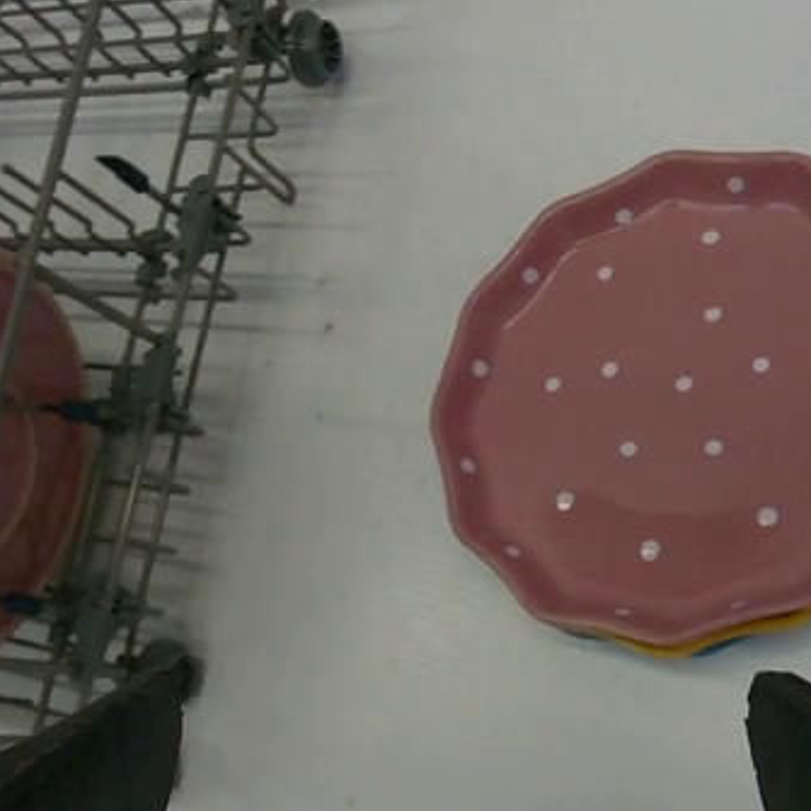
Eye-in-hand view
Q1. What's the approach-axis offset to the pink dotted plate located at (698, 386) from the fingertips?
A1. About 19.6 centimeters along the axis.

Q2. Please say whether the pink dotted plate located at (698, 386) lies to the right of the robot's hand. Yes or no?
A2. yes

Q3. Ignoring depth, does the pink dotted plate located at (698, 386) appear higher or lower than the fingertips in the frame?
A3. In the frame, the pink dotted plate located at (698, 386) appears higher than the fingertips.

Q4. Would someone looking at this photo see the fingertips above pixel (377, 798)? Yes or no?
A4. Yes.

